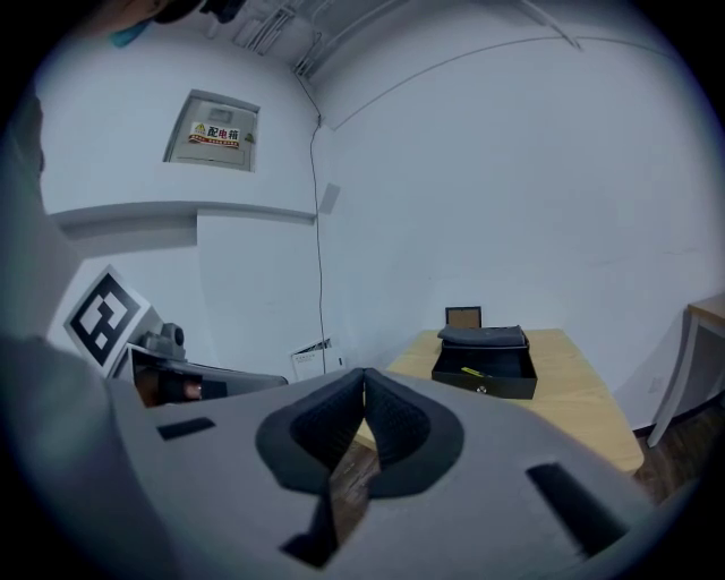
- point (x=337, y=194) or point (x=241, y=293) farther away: Point (x=337, y=194).
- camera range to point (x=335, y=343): 1101 mm.
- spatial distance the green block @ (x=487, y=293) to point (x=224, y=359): Green block not visible.
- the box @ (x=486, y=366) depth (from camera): 398 mm.
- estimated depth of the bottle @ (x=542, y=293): Not in view.
